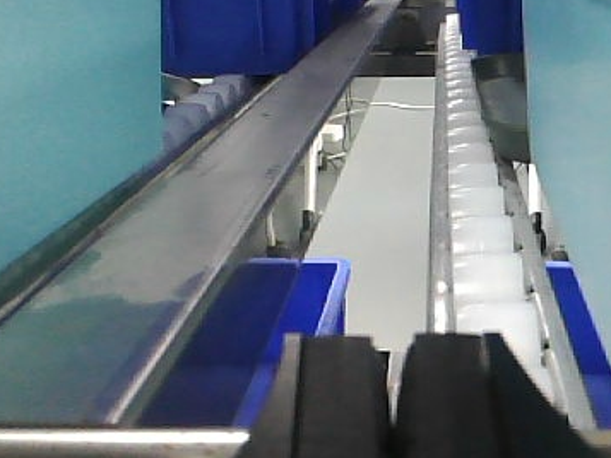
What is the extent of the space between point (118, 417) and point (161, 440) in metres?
0.048

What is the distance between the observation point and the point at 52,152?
1.010ft

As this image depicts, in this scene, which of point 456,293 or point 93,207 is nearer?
point 456,293

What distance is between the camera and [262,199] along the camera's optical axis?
0.365 metres

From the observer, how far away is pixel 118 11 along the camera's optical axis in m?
0.350

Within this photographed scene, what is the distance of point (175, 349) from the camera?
24.7cm

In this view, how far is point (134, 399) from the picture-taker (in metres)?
0.225

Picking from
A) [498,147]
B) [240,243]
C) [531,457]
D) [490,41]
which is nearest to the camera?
[531,457]

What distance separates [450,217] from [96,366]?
7.14 inches

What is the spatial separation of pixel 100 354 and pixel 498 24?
44.9cm

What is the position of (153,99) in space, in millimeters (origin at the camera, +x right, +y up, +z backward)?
(-70, 60, -399)

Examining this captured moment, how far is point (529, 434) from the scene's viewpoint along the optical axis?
0.088 metres

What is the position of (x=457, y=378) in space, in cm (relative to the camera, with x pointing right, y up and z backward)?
(1.8, -1.8, -10.2)

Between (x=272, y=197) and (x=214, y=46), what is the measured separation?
0.915ft

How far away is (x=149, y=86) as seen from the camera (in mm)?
392

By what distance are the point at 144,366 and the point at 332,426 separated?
0.150 metres

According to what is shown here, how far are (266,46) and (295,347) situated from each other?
20.97 inches

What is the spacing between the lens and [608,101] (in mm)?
161

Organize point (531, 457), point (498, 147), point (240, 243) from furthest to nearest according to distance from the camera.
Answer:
point (498, 147) → point (240, 243) → point (531, 457)

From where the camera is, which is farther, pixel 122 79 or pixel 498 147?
pixel 498 147

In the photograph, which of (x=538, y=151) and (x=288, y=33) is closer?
(x=538, y=151)

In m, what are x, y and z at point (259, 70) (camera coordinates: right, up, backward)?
(-0.034, 0.117, -0.627)

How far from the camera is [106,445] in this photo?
0.169 meters
